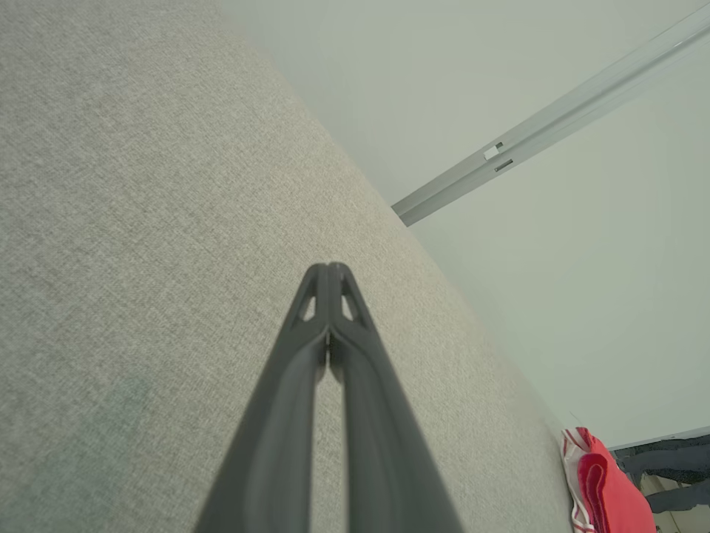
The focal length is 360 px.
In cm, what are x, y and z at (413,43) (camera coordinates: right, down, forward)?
(10.2, -38.1, 60.7)

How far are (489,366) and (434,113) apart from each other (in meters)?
0.462

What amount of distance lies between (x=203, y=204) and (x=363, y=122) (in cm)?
57.0

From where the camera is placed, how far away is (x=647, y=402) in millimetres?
1055

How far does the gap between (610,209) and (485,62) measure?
0.390m

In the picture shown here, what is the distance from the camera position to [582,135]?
67.1 cm

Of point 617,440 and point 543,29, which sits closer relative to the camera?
point 543,29

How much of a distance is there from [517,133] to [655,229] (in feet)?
1.180

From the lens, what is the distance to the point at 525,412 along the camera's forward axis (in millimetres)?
475

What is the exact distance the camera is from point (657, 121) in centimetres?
63.9

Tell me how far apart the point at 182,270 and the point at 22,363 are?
7.3 centimetres

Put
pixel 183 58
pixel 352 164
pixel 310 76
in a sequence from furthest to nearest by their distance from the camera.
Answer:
pixel 310 76, pixel 352 164, pixel 183 58

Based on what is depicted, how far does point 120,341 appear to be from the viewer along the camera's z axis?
0.135 meters

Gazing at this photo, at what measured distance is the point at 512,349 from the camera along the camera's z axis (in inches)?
39.44

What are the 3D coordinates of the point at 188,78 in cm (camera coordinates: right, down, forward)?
(-11.5, -13.1, 23.5)

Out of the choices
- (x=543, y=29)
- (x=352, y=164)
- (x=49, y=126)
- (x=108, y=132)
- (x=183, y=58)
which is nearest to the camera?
(x=49, y=126)

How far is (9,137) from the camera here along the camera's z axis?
12.9 cm

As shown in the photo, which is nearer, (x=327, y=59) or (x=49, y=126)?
(x=49, y=126)

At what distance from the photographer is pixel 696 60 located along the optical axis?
0.577 m

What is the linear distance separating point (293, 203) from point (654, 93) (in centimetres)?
68.8

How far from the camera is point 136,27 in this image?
218 mm

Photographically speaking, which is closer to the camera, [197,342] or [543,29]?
[197,342]

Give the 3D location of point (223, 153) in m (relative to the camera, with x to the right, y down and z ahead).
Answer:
(-0.085, -0.075, 0.228)
